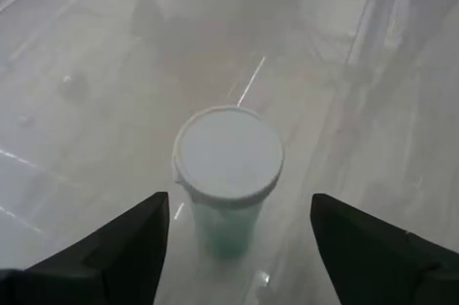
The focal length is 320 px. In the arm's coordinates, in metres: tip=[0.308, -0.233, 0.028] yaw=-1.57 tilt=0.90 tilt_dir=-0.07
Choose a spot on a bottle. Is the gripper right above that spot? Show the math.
Bottle: pixel (226, 183)
Where the gripper would land: (242, 205)
Offset right in the picture ≈ -0.010 m
Offset up in the picture ≈ -0.009 m, ignoring height (the point only appears above the landing spot because of the viewpoint)
Picture right, in the arm's axes = (cos(yaw), sin(yaw)) = (cos(-1.57), sin(-1.57)) = (0.001, -1.000)
Picture up, in the arm's axes = (-sin(yaw), cos(yaw)) = (1.000, 0.001)
Move = offset right × picture right + offset up × picture up = -0.010 × (0.001, -1.000) + (-0.009) × (1.000, 0.001) = (-0.009, 0.010) m
Target = tip + move = (0.308, -0.233) + (-0.009, 0.010) = (0.299, -0.223) m
Distance to move = √((-0.009)² + 0.010²) = 0.013 m
Lined up (within 0.02 m)? 0.013 < 0.02, so yes
